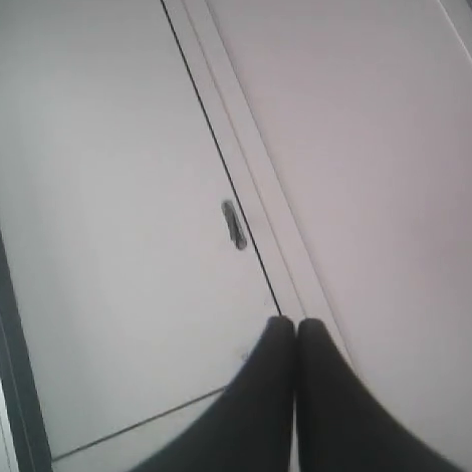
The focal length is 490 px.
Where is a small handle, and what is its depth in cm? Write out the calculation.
Position in the image: (234, 226)
Opposite edges: (224, 201), (243, 249)
Span in the image = sqrt((243 - 224)^2 + (249 - 201)^2) = 52 px
Physical span: about 14.7 cm
Distance from the camera = focal length * physical span / span in the image = 490 * 14.7 / 52 = 138.5 cm
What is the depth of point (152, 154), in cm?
149.2
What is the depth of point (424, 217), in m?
1.29
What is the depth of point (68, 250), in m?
1.51
